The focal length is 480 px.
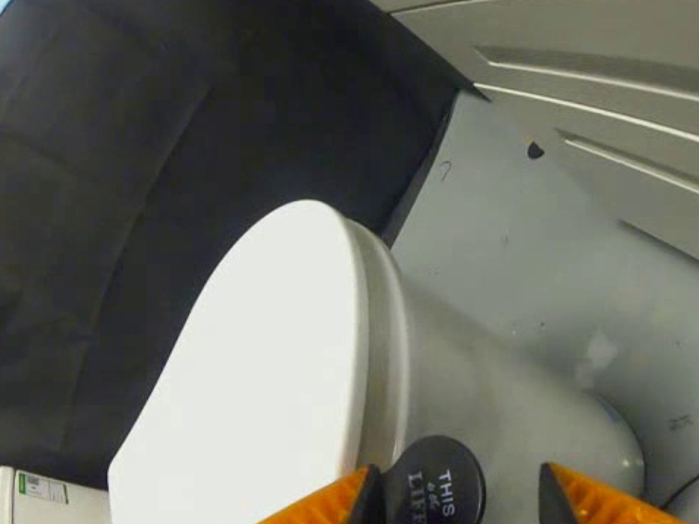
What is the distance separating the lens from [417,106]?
1.058m

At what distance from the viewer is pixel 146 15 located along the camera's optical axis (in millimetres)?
790

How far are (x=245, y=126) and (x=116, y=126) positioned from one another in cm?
27.0

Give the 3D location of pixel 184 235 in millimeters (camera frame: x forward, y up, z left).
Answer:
(939, 61, 339)

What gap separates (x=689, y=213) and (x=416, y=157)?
837 millimetres

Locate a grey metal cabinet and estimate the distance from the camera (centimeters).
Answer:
(674,63), 15.0 centimeters

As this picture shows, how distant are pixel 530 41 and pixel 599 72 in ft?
0.162

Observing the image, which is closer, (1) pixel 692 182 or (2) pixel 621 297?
(1) pixel 692 182

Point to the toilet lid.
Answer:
[263, 386]

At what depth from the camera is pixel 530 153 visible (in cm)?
70.4

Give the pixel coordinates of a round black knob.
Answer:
(433, 492)

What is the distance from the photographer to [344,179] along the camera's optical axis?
1.035 m

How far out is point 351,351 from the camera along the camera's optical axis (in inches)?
6.89

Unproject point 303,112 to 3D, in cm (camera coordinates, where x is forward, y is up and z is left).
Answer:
(96.5, 35.6, 10.9)

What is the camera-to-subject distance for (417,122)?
1070 millimetres

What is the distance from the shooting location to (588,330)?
0.503 metres

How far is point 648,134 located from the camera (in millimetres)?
233

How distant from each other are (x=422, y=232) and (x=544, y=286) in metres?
0.314

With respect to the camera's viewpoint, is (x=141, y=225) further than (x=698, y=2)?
Yes

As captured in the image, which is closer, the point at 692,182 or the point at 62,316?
the point at 692,182
